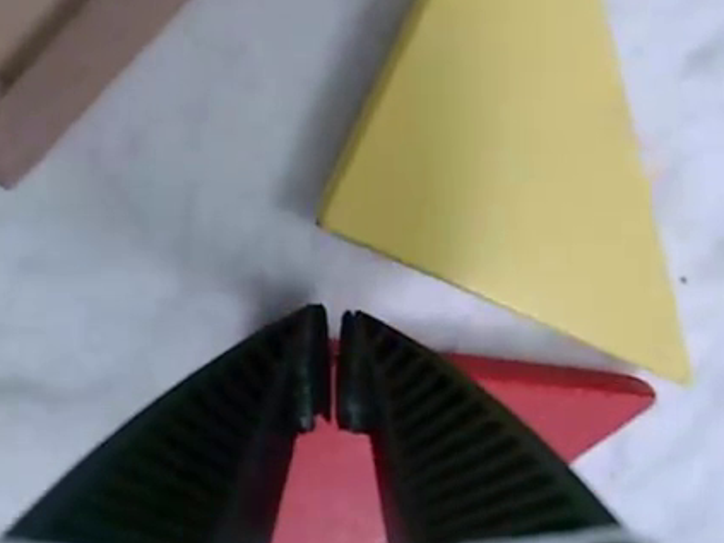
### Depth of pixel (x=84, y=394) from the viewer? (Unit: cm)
13.1

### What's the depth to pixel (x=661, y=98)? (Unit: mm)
118

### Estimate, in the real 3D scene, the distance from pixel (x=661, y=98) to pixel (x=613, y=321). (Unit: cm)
3.6

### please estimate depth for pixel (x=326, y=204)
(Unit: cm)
11.4

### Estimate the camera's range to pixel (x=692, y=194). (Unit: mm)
125

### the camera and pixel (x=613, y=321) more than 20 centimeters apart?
Nope

